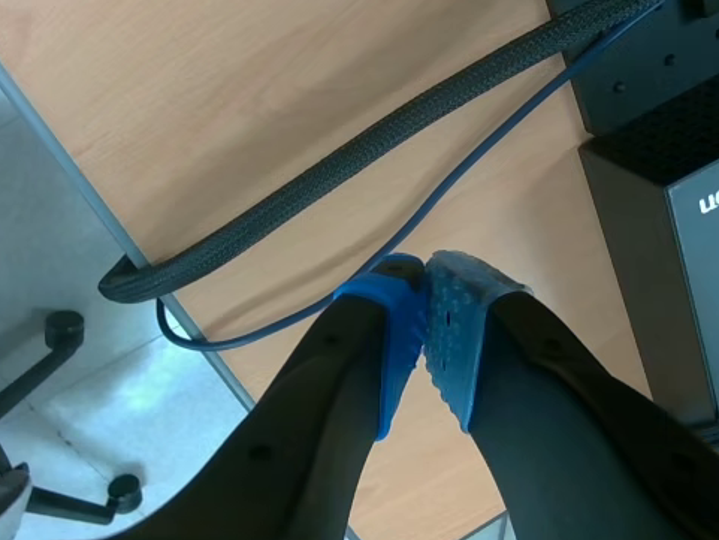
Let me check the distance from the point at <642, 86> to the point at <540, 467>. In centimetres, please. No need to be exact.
27 centimeters
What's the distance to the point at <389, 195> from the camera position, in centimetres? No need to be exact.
31 centimeters
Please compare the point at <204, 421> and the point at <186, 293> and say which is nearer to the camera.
the point at <186, 293>
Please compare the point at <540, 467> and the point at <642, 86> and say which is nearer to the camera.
the point at <540, 467>
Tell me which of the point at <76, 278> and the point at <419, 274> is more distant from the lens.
the point at <76, 278>
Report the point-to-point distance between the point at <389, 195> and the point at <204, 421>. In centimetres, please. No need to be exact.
109 centimeters
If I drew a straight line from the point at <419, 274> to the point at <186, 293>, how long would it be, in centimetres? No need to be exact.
22 centimeters
